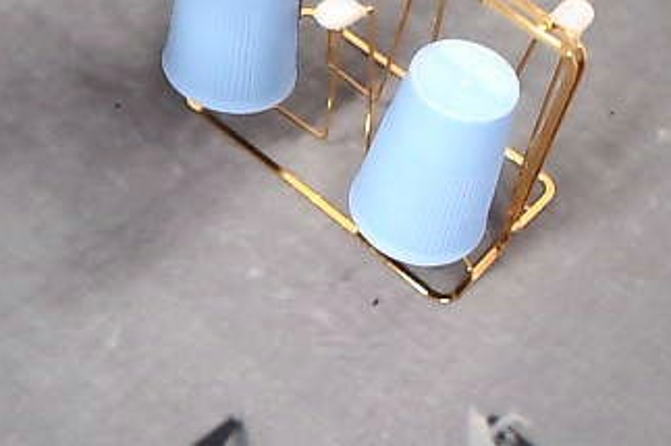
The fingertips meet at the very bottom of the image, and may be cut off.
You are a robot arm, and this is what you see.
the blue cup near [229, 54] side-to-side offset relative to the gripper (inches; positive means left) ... +3
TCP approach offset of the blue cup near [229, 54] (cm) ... 41
